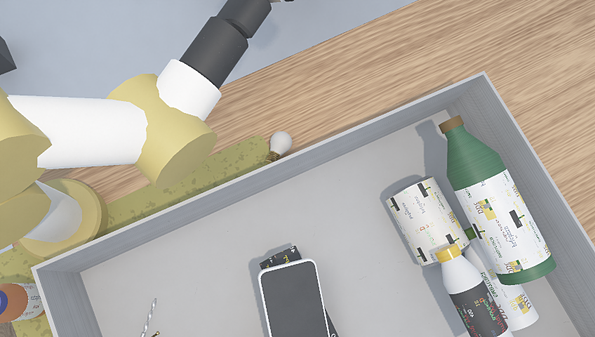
- Which one's nearer, the bulb at pixel x=278, y=146 or the bottle at pixel x=495, y=208?
- the bottle
- Is the can at pixel x=426, y=220 nearer to the point the photo was taken from than the spot at x=236, y=41? True or false?
- false
- distance camera the spot at x=411, y=258
I need it in centimeters.
- about 60.8 centimetres
- How far is the spot at x=154, y=243 from me, looking through this camera? I need it in centimeters.
- about 57.8 centimetres
